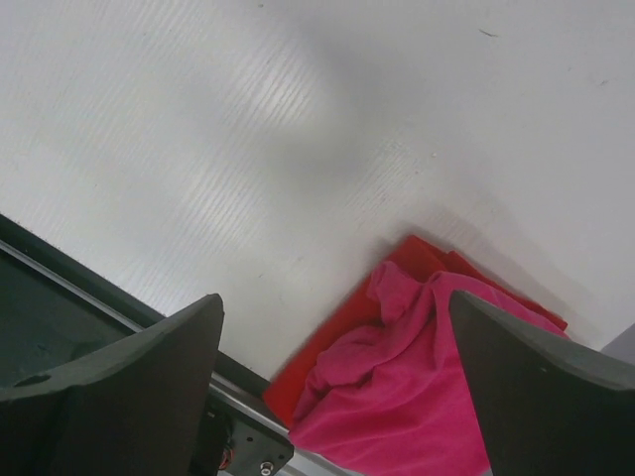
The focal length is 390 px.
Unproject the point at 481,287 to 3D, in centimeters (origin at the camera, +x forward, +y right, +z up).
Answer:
(29.3, 12.4, -3.3)

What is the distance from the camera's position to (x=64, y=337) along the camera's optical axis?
334 mm

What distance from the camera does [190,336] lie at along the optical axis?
0.123 metres

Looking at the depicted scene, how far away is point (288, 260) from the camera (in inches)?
13.28

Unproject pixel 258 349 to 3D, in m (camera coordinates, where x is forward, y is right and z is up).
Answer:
(0.369, -0.058, -0.102)

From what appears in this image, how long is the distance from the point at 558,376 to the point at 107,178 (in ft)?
1.066

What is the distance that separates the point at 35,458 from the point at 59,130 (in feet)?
0.970

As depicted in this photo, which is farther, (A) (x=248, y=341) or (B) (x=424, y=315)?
(A) (x=248, y=341)

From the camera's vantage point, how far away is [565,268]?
0.335 metres

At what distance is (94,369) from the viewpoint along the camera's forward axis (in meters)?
0.086

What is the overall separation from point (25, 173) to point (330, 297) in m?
0.269

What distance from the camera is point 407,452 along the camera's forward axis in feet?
1.109

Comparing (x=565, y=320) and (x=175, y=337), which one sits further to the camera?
(x=565, y=320)

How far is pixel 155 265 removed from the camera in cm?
33.9

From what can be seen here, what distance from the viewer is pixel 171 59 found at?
0.895ft

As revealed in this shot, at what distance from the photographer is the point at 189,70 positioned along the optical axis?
27.6 cm

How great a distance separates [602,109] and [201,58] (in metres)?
0.297

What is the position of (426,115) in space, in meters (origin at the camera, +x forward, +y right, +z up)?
(0.289, 0.081, 0.096)

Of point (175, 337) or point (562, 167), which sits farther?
point (562, 167)

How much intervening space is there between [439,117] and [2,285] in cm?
37.4

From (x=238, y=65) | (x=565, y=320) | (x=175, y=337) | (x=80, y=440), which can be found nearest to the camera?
(x=80, y=440)

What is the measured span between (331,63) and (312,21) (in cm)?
3.0

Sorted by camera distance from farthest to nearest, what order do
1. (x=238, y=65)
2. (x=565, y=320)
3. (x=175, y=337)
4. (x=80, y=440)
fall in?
(x=565, y=320), (x=238, y=65), (x=175, y=337), (x=80, y=440)
